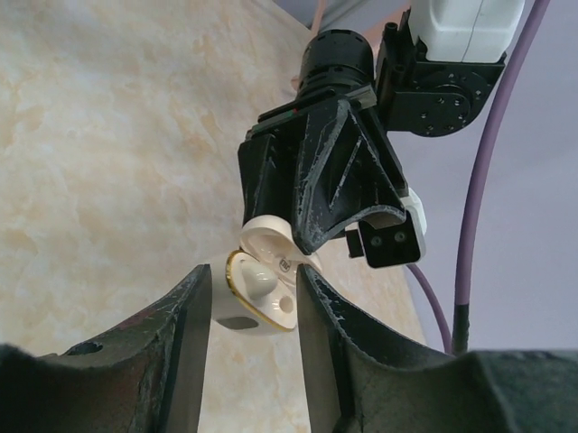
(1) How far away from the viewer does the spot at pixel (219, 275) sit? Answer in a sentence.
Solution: It's about 6.0 inches away.
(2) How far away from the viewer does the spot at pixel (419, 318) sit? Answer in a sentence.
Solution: It's about 30.1 inches away.
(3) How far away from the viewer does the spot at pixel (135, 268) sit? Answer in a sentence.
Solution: It's about 12.3 inches away.
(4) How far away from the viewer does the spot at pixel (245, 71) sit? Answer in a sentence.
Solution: It's about 22.0 inches away.
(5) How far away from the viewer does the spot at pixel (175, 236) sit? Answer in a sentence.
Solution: It's about 14.0 inches away.
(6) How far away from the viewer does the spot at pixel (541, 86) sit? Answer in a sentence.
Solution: It's about 26.2 inches away.
